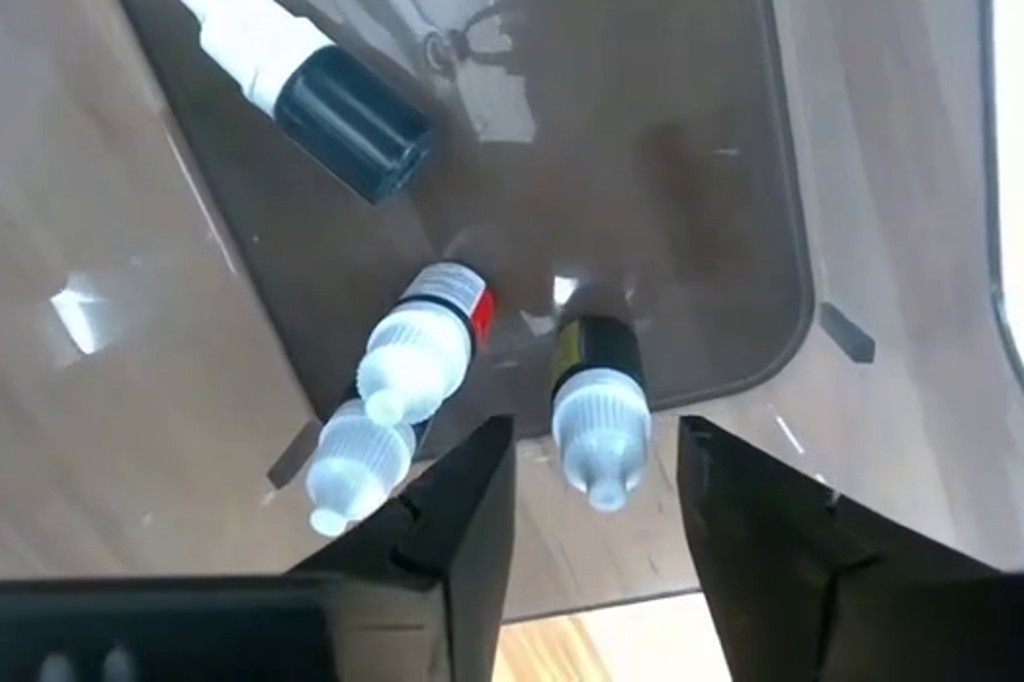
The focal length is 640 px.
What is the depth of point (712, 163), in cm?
12.6
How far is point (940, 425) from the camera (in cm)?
14.5
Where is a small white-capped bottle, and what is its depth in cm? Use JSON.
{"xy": [428, 333], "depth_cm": 10.7}
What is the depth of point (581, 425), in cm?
10.5
